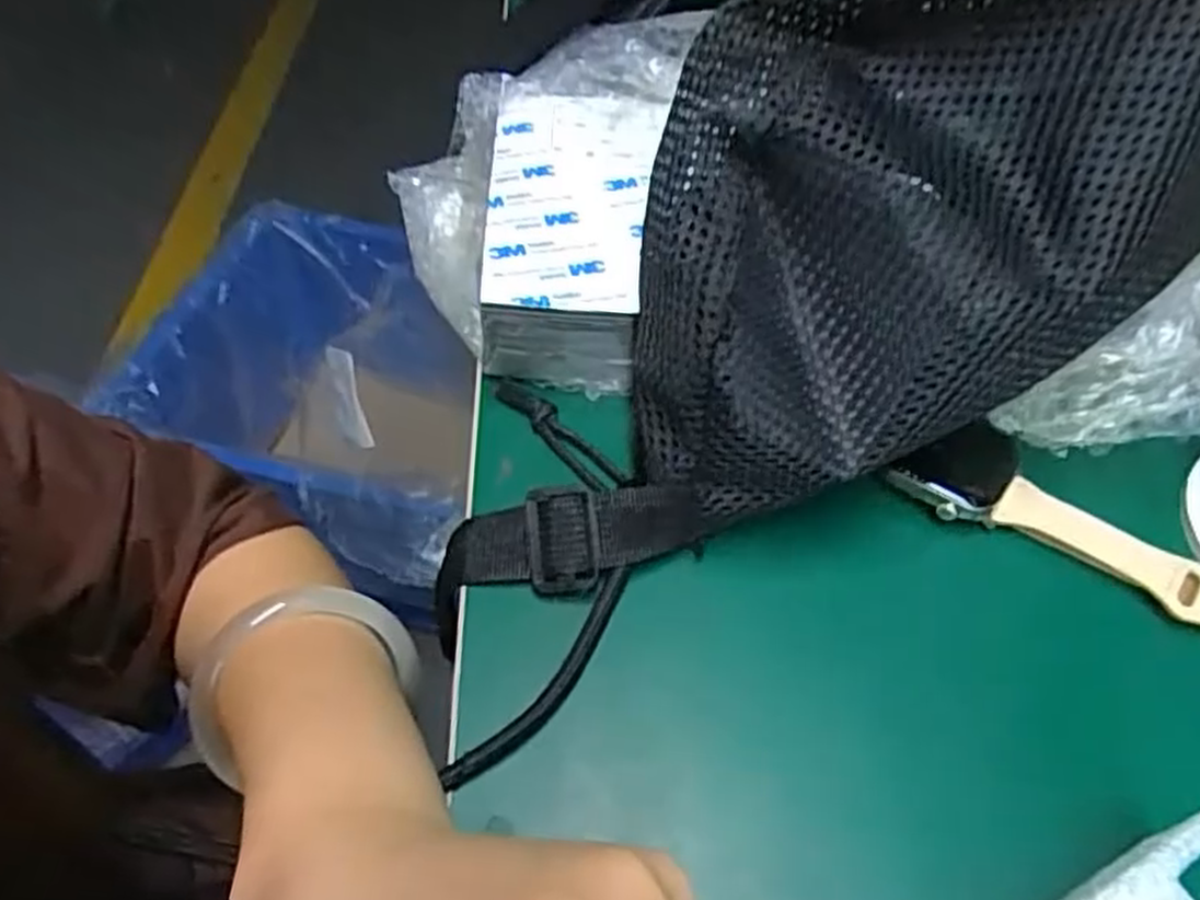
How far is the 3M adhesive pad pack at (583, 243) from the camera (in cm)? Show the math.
Opposite edges: (587, 97), (547, 385)
Real size ≈ 11.0 cm
Apparent size = √((587 - 547)² + (385 - 97)²) = 291 px
Focal length ≈ 840 px
Distance from the camera = focal length · real size / apparent size = 840 · 11.0 / 291 = 31.8 cm
